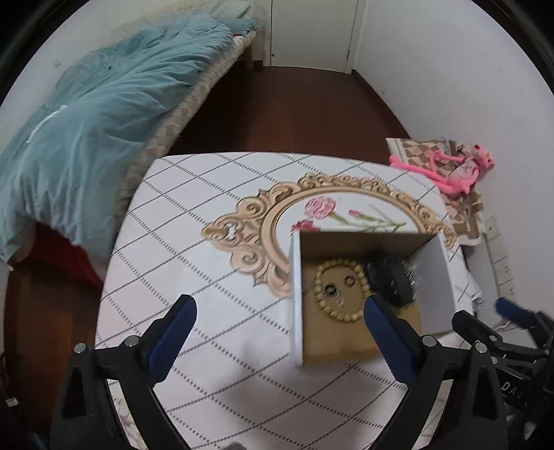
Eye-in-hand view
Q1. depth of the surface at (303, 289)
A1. about 240 millimetres

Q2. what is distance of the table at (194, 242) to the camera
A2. about 265 millimetres

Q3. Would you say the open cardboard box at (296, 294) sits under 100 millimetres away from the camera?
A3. no

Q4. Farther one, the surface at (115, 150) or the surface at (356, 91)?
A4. the surface at (356, 91)

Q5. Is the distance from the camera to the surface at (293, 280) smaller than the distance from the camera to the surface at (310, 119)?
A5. yes

